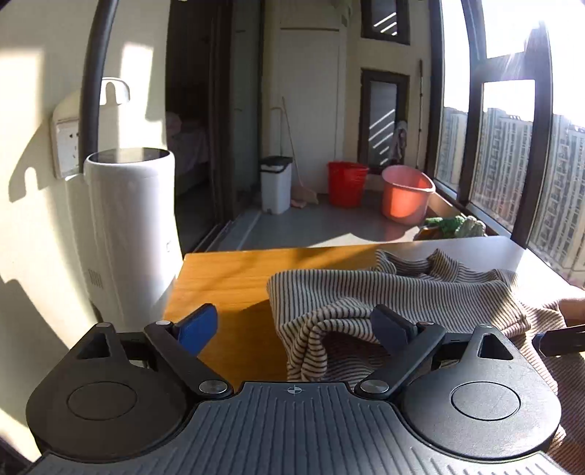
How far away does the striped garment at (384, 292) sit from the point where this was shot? 20.2 cm
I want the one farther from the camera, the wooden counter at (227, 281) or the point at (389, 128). the point at (389, 128)
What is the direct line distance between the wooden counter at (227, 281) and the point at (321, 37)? 223.3 cm
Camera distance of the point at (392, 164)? 217.1 cm
